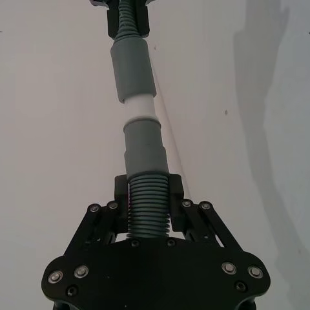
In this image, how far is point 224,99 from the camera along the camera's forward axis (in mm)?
264

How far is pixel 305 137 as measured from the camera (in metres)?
0.18

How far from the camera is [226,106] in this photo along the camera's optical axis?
10.26 inches

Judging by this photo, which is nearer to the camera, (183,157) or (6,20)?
(183,157)

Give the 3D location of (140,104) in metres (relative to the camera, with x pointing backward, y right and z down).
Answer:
(-0.170, -0.010, -0.034)

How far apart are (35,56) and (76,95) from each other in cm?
11.5

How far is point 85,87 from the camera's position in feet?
1.46

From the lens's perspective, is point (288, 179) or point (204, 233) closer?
point (204, 233)

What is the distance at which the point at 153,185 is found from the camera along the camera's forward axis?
0.16 meters

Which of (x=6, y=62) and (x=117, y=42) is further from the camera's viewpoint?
(x=6, y=62)

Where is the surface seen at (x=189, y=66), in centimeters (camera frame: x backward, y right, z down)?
(-33.0, 4.4, -11.3)

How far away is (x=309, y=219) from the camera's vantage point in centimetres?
17.8

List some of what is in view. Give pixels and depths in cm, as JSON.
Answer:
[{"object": "dark grey matte tube", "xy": [144, 145], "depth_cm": 16.3}]

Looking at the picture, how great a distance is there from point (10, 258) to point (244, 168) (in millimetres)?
340

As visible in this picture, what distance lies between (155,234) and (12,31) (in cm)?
50.2

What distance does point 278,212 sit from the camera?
0.20 meters

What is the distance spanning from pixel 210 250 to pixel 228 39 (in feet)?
0.72

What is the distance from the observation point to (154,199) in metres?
0.15
